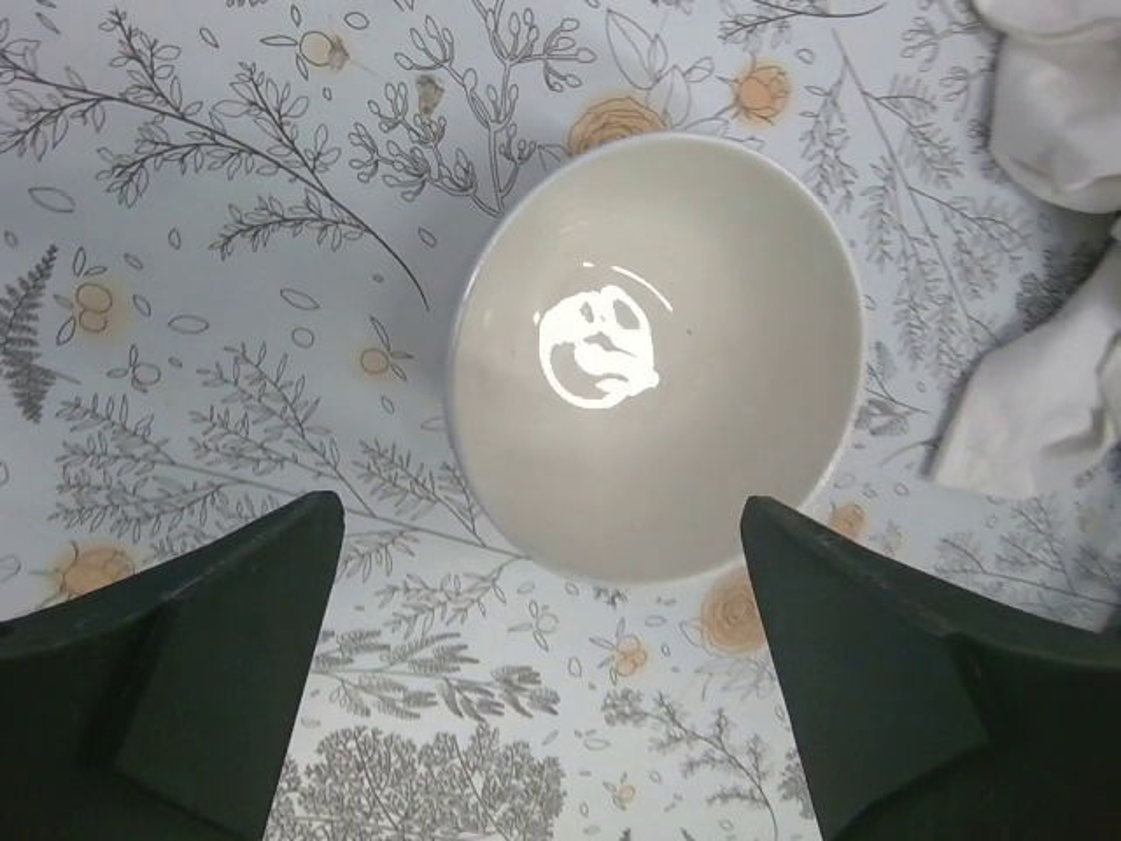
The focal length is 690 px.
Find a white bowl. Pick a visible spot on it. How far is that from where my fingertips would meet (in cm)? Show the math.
Where the fingertips would meet: pixel (540, 510), depth ≈ 14.9 cm
White bowl: pixel (655, 358), depth ≈ 22.4 cm
Ahead = object depth - fingertip depth = 22.4 - 14.9 = 7.5 cm
Right of the fingertips ≈ 3.7 cm
Down from the fingertips ≈ -4.0 cm
Straight-line distance = √(ahead² + right² + down²) = √(7.5² + 3.7² + (-4.0)²) = 9.3 cm
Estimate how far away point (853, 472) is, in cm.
28.1
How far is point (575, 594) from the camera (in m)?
0.258
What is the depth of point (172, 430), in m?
0.204
